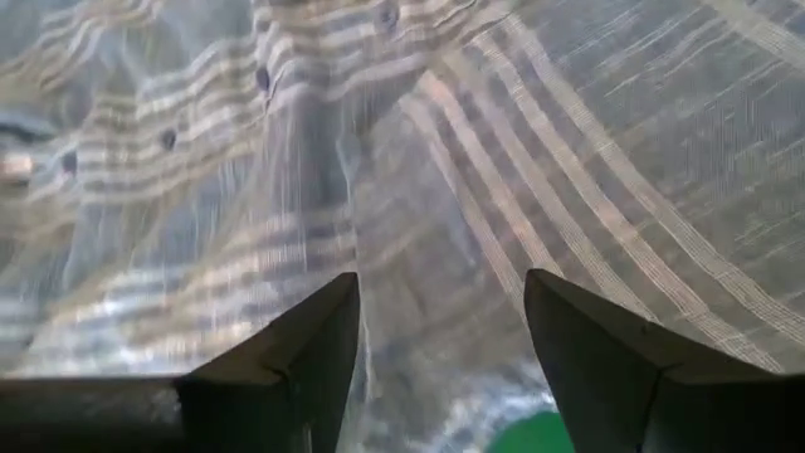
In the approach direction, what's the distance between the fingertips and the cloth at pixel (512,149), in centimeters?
8.8 centimeters.

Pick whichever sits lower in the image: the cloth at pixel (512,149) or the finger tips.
The finger tips.

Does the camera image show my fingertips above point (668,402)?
Yes.

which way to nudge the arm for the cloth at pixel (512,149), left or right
Right.

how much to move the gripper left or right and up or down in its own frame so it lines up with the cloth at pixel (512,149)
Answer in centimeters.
Right: 3.8 centimeters; up: 2.4 centimeters.

